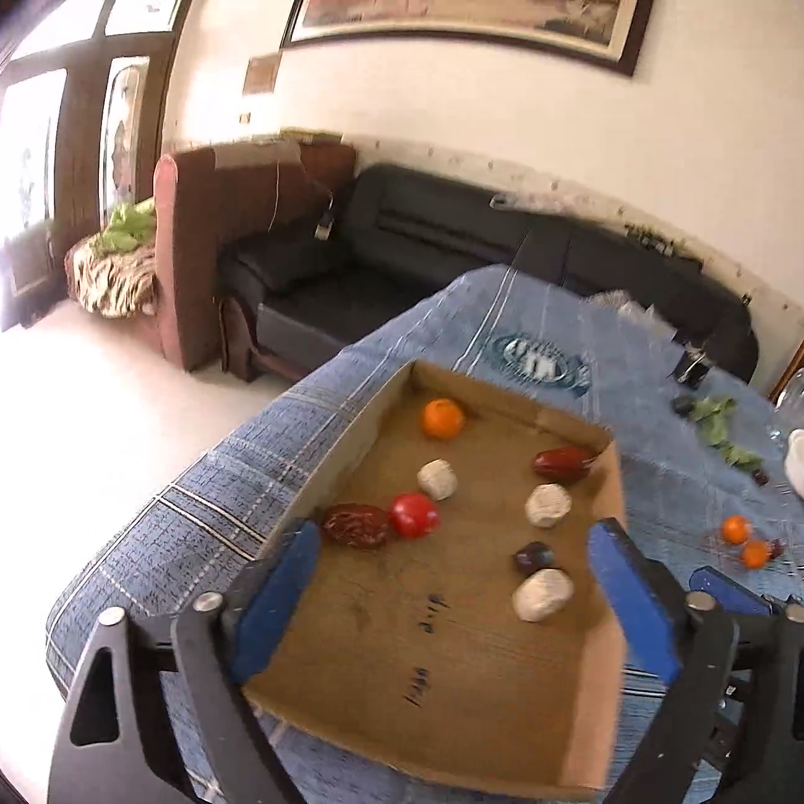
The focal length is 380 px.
### left or right: which way should the dark fruit located at (532, 556) move to be centred horizontally in the shot?
left

### What 3D move in camera directions (left/right, up/down, forward/back) takes the box located at (357, 427) to the position of the tomato located at (415, 514)? Give it in centimetres.
4.6cm to the right, 5.3cm down, 4.1cm back

### Express, in the camera's frame, the shift needed to bring the wrinkled date located at (354, 525) to the location of the dark fruit located at (532, 556): left/right, up/down, forward/back. Give it in centimetres.
11.0cm to the right, 2.5cm down, 1.3cm forward

### Does the orange located at (443, 419) measure less than 9cm in width?
yes

### Considering only width, is the tomato located at (415, 514) too wide to pass between fingers opened to 1.9cm?
yes

### Going from the tomato located at (415, 514) to the red date located at (561, 463), what are the camera-frame left/right, up/down and forward/back distances? Give it in centimetres.
11.3cm to the right, 2.1cm up, 7.9cm forward

### Where the red date located at (561, 463) currently is, that's where the orange located at (443, 419) should go; what's the move in the camera's left/right, up/down and forward/back directions? Give it in centimetres.
9.8cm to the right, 3.7cm down, 0.1cm back

